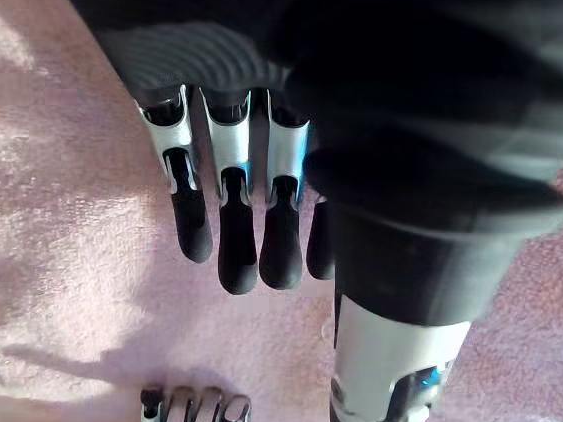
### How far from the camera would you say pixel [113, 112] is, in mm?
Pixel [113, 112] appears at a camera distance of 115 mm.

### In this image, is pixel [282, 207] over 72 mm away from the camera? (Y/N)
Y

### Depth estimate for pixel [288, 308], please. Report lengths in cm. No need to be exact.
The estimated depth of pixel [288, 308] from the camera is 15 cm.

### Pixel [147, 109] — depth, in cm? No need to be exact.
From the viewpoint of this photo, pixel [147, 109] is 12 cm away.

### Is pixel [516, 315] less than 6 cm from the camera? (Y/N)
N

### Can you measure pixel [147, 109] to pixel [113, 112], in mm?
Measured in 3D, the distance from pixel [147, 109] to pixel [113, 112] is 12 mm.

